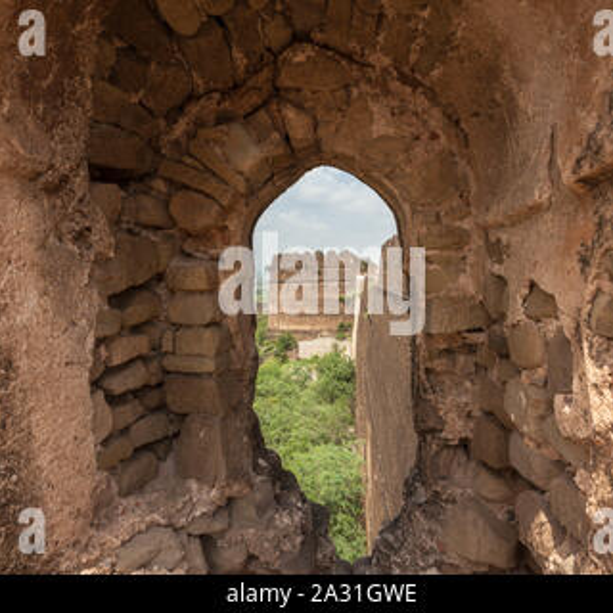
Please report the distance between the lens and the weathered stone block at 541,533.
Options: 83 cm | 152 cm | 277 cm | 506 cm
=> 152 cm
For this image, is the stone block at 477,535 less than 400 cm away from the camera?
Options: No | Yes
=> Yes
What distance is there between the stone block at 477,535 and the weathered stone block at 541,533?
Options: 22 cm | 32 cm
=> 32 cm
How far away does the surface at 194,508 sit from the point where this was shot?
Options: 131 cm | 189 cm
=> 189 cm
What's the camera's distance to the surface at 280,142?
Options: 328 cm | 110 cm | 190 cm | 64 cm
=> 190 cm
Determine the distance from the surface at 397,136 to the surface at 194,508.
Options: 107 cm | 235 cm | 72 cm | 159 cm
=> 159 cm
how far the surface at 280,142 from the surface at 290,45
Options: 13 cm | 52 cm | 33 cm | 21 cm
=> 33 cm
